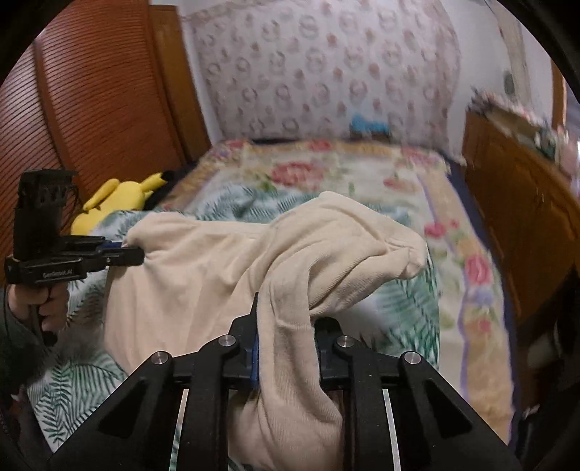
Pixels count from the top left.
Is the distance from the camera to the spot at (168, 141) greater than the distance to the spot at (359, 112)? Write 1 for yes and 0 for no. 0
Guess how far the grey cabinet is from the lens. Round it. grey cabinet not visible
